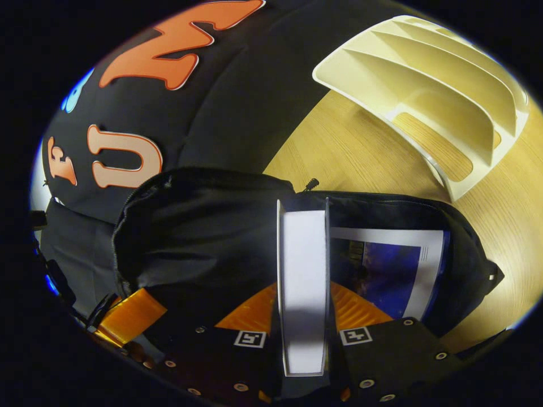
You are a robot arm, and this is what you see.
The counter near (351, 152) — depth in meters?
0.342 meters
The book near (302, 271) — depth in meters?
0.113 meters
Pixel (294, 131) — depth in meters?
0.554 meters
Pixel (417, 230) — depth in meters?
0.156 meters
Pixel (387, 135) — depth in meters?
0.268 meters
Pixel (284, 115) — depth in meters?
0.486 meters
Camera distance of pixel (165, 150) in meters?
0.467 meters
